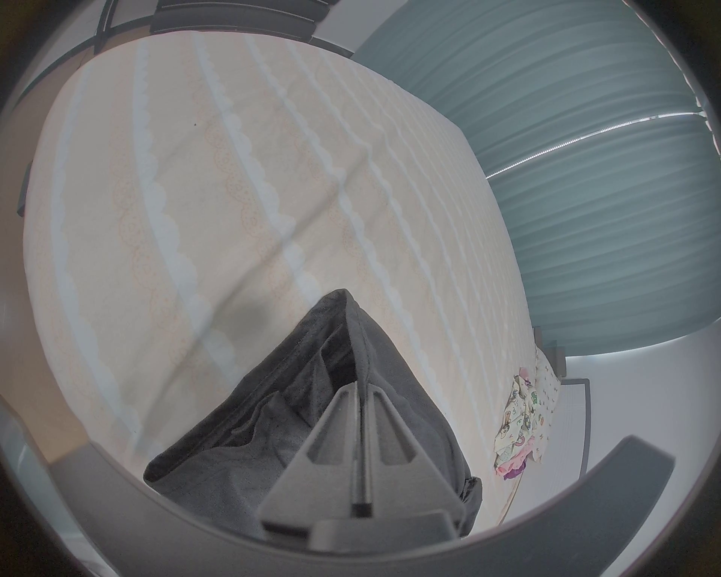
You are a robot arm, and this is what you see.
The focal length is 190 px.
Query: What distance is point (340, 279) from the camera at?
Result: approx. 16.9 cm
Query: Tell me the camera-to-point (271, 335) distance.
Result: approx. 12.4 cm
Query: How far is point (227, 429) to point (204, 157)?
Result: approx. 18.9 cm
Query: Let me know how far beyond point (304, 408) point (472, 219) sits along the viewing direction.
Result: approx. 34.4 cm
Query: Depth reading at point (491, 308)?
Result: approx. 42.9 cm
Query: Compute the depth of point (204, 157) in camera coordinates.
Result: approx. 10.4 cm
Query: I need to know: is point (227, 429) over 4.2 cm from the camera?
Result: yes
